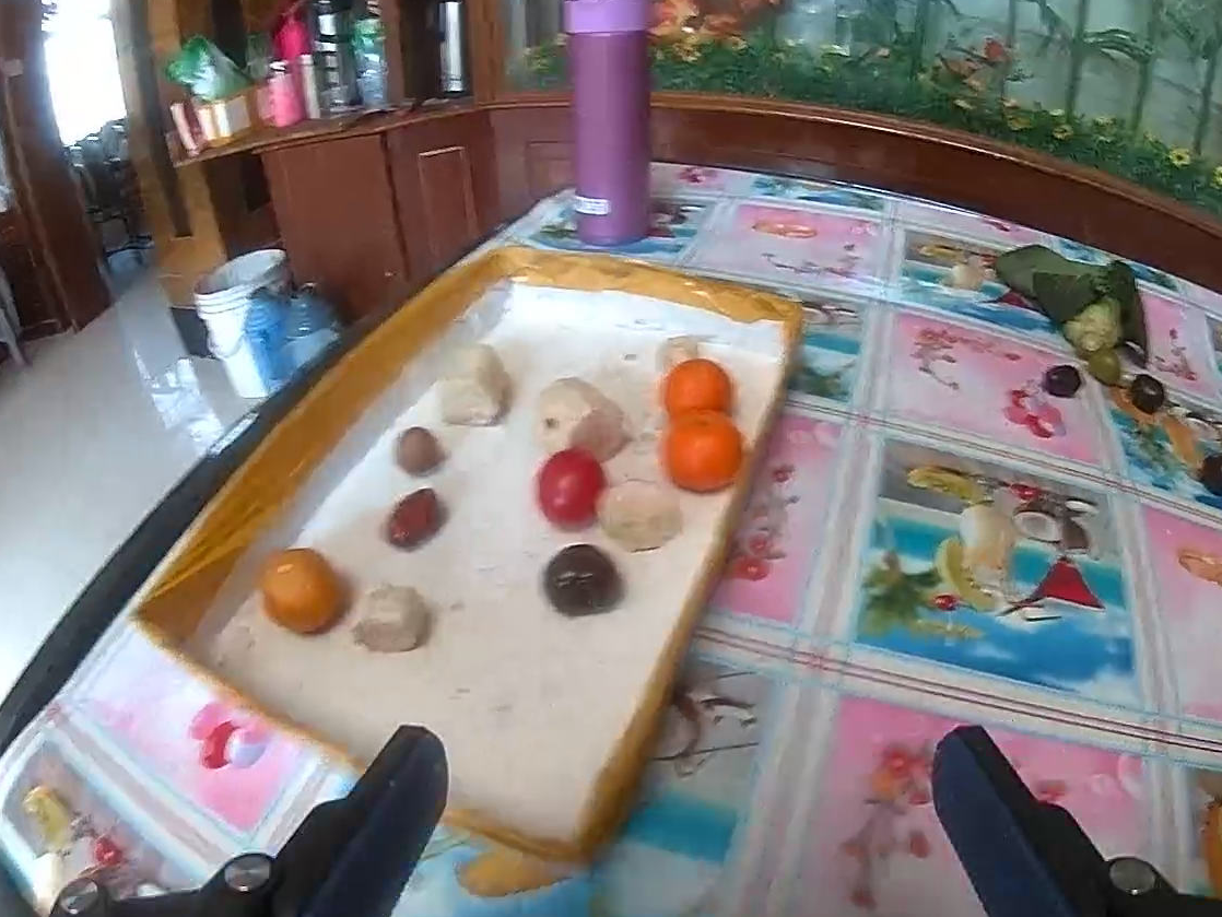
1. Can you tell whether the red fruit at (570, 485) is broader than 0.01 m?
yes
2. What's the spatial distance between the yellow-rimmed tray at (194, 548) and the white bucket at (234, 306)?
1.694 m
3. Ranking the tall purple flask and the dark round fruit at (578, 577) by distance from the camera, which comes out farther?
the tall purple flask
